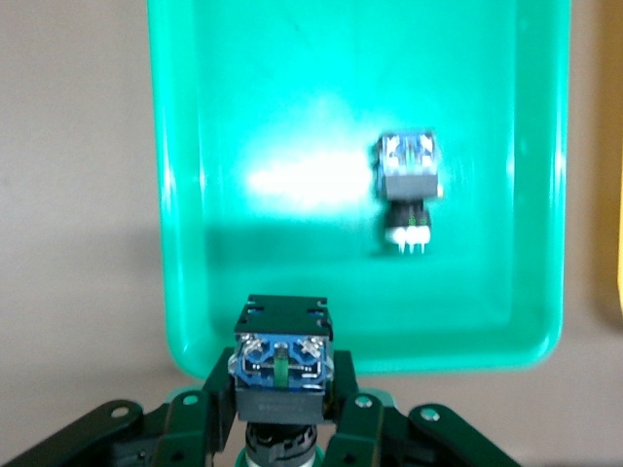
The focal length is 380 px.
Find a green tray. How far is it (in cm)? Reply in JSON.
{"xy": [277, 92], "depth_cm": 24.7}
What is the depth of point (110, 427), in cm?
10.2
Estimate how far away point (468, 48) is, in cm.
24.8
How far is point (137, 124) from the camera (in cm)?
24.6
